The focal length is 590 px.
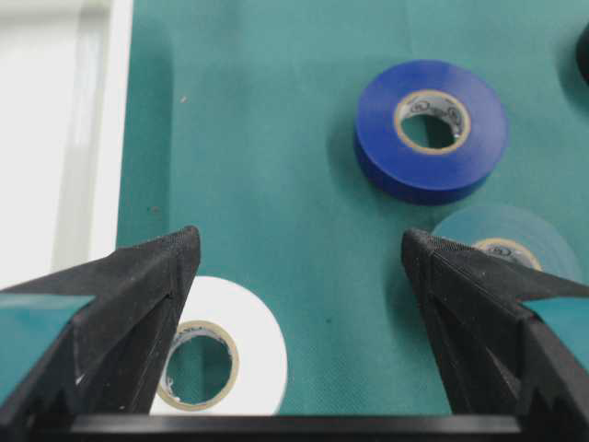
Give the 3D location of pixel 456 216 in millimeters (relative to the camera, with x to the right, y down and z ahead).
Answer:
(78, 0, 267)

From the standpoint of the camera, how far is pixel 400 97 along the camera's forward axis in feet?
0.96

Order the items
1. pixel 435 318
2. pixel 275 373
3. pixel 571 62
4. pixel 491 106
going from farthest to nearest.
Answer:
1. pixel 571 62
2. pixel 491 106
3. pixel 275 373
4. pixel 435 318

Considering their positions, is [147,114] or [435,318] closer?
[435,318]

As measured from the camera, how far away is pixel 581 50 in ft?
1.06

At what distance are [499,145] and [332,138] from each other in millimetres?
82

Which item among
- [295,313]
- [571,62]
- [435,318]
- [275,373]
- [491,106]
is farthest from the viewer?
[571,62]

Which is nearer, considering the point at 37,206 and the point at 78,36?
the point at 37,206

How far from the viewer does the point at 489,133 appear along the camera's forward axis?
0.28 meters

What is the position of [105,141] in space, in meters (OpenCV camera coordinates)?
(-0.078, -0.033, 0.253)

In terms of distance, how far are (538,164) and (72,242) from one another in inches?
9.22

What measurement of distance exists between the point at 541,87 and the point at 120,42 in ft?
0.72

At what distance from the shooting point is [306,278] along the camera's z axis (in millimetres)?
274

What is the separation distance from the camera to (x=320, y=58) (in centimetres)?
32.4

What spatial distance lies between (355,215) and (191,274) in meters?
0.14

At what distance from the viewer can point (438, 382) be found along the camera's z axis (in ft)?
0.83

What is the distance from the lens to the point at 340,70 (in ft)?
1.05

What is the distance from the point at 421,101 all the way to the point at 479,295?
0.669 feet

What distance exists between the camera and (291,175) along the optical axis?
29.5 cm

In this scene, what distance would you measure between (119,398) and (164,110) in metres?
0.21

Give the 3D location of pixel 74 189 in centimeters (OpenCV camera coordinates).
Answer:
(-10.5, -1.4, 29.1)

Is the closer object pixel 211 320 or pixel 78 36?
pixel 211 320

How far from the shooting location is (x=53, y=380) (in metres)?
0.09
